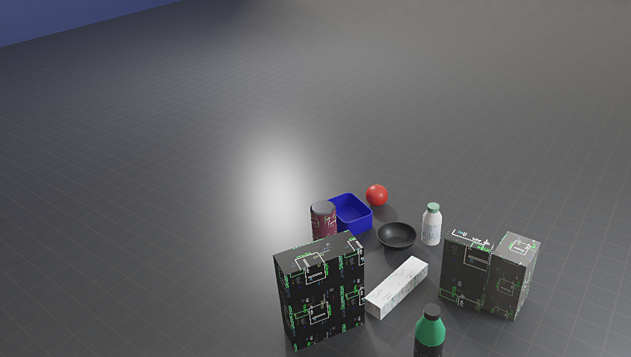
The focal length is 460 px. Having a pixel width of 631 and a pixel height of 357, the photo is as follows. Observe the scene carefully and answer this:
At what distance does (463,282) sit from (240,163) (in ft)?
3.053

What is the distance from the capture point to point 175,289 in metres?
1.141

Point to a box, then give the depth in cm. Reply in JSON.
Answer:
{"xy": [395, 287], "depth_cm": 104.6}

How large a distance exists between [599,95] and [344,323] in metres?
1.632

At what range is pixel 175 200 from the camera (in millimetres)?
1480

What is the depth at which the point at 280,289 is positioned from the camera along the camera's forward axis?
92.5 centimetres

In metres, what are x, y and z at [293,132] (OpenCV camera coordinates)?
(-0.088, -0.183, 1.839)

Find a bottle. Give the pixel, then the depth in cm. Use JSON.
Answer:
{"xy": [429, 333], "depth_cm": 82.6}

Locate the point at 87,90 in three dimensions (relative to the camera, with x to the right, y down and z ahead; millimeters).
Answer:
(-1204, -465, 2427)

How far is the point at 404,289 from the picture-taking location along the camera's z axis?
3.460ft

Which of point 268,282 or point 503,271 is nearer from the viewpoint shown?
point 503,271

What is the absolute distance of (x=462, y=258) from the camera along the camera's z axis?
96.7 cm

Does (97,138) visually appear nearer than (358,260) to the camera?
No

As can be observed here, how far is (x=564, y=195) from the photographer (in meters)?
1.366

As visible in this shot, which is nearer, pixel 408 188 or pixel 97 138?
pixel 408 188

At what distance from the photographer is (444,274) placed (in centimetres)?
101.7

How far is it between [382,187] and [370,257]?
0.820 feet

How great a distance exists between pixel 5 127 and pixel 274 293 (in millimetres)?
1701

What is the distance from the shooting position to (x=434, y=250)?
1.200m
